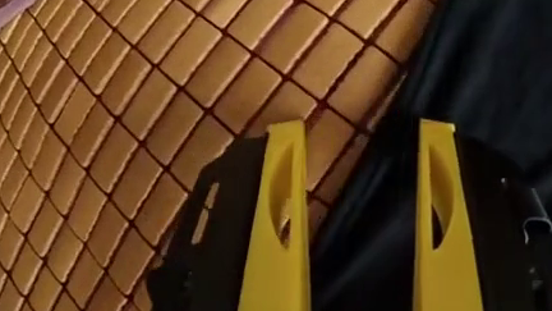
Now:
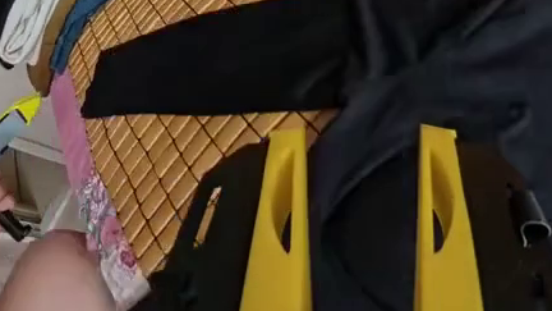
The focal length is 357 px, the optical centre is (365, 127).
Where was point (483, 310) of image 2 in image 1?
on the gripper
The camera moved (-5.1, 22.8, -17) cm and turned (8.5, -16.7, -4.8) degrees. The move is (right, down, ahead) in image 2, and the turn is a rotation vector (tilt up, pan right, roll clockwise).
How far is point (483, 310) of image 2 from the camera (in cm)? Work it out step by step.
Match in image 1: it moves with the camera, so can't triangulate
Depth ~ 6.3 cm
